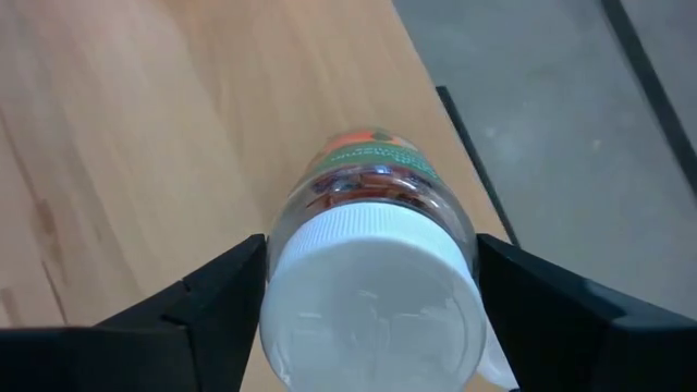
Is the surface at x=145, y=270 more in the foreground than the surface at x=563, y=36?
yes
Which is the more distant of the surface at x=577, y=334 and the surface at x=34, y=265?
the surface at x=34, y=265
In the actual world, the surface at x=34, y=265 is how far from the surface at x=145, y=270?
6.0 centimeters
What distance is there between the surface at x=31, y=76 and the surface at x=135, y=249?
11.4 centimeters
From this vantage point, how far off is the surface at x=331, y=201?
9.3 centimeters
distance camera the surface at x=135, y=249
19.3 centimeters
how far away is the surface at x=331, y=201 from the surface at x=577, y=334
6.0 centimeters
The surface at x=31, y=76 — depth?
19.6 centimeters
